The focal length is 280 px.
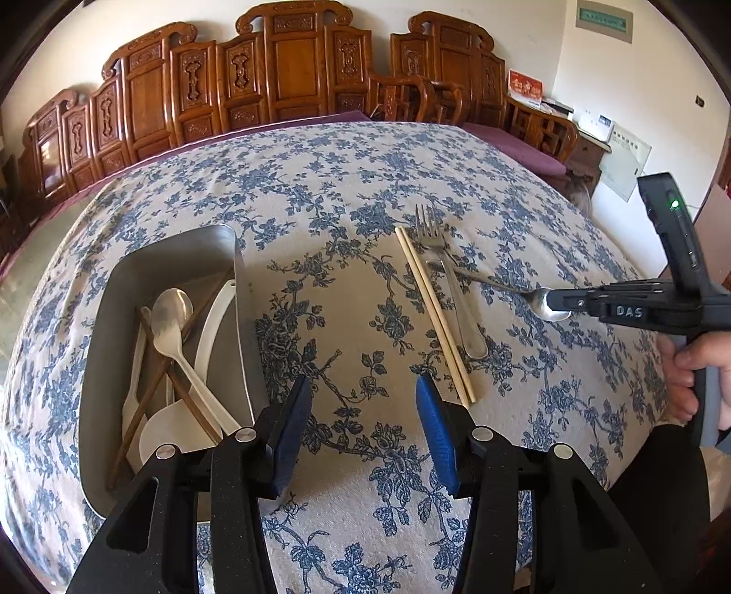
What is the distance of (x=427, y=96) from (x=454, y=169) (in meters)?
0.436

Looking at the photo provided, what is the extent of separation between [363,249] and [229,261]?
12.5cm

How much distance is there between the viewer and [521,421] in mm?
164

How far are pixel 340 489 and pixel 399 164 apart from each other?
43.8cm

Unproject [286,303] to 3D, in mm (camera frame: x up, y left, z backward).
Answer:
(6, 63, -219)

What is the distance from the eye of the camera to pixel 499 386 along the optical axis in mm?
182

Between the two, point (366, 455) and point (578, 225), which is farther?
point (578, 225)

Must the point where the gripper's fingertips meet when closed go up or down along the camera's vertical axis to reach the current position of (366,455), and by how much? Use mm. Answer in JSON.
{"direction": "down", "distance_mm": 51}

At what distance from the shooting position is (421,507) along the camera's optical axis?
13.1cm

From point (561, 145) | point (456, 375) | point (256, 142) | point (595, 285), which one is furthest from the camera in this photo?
point (561, 145)

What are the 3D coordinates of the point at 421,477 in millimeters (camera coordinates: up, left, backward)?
(-98, -33, -143)

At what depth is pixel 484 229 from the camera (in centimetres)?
30.5

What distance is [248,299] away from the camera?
0.198 meters

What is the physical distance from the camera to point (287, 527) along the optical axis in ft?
0.389

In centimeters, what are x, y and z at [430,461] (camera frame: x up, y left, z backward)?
(-9.1, -3.9, -14.9)

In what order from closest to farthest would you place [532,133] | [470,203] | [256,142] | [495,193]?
[470,203] < [495,193] < [256,142] < [532,133]

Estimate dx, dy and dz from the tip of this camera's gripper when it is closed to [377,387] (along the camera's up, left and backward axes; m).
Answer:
(-0.015, -0.008, -0.049)

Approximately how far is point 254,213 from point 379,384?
0.812 ft

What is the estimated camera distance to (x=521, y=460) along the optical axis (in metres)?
0.066

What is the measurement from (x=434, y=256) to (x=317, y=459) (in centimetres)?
20.7

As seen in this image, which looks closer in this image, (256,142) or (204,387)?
(204,387)

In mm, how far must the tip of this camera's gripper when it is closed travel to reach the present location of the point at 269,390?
77

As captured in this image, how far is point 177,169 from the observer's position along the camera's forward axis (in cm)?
41.5

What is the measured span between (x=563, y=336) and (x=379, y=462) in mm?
197

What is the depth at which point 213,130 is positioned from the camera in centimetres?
91.5

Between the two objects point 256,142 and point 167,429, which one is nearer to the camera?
point 167,429

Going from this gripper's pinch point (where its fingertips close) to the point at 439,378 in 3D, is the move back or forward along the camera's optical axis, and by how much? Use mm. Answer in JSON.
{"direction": "forward", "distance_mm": 54}
